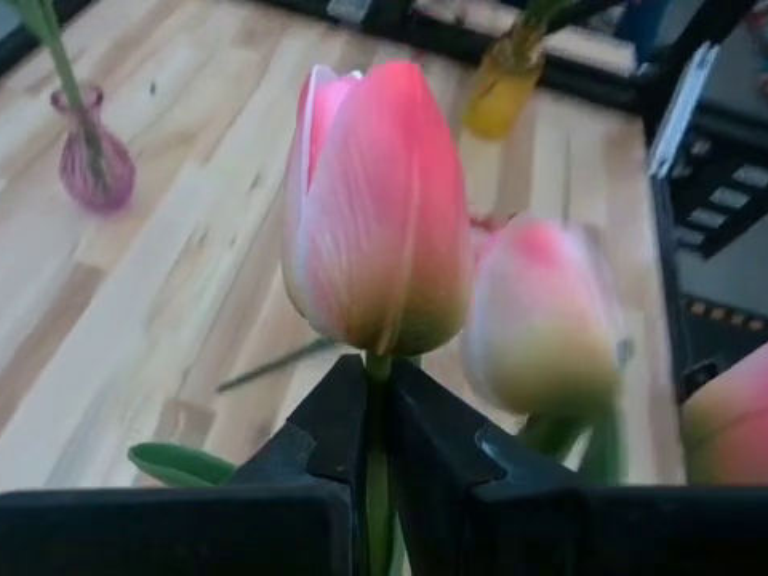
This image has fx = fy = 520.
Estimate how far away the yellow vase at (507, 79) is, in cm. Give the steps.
Actual size ≈ 6.5 cm
Edges: (479, 67), (533, 91)
Size in pixels = √((533 - 479)² + (91 - 67)²) = 59 px
Depth = focal length × actual size / size in pixels = 520 × 6.5 / 59 = 57.3 cm
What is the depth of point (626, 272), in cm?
52.6
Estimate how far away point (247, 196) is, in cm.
50.7
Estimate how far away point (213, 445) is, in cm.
37.1
